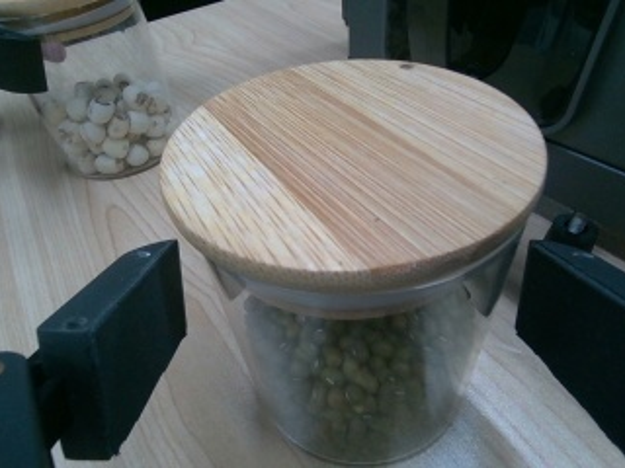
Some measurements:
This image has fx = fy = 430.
Report the depth value at the spot at pixel (579,57).
a. 96 millimeters
b. 271 millimeters
c. 57 millimeters
d. 161 millimeters
d
Range to the spot at pixel (247,121)?
a. 58 millimeters
b. 112 millimeters
b
I'd like the distance from the camera to the spot at pixel (84,371).
a. 46 millimeters
b. 33 millimeters
c. 64 millimeters
c
Checking: how far is the spot at pixel (360,285) from my camera right now?
a. 26 millimeters
b. 43 millimeters
c. 15 millimeters
d. 73 millimeters
d
Please give distance of the spot at pixel (247,121) from the spot at pixel (495,98).
a. 92 millimeters
b. 130 millimeters
c. 65 millimeters
c
The spot at pixel (260,174) and the spot at pixel (147,445): which one is nearer to the camera?
a. the spot at pixel (147,445)
b. the spot at pixel (260,174)
b
How far does the spot at pixel (495,98) lie from the point of view of this shot?
a. 73 millimeters
b. 164 millimeters
c. 109 millimeters
d. 246 millimeters
c
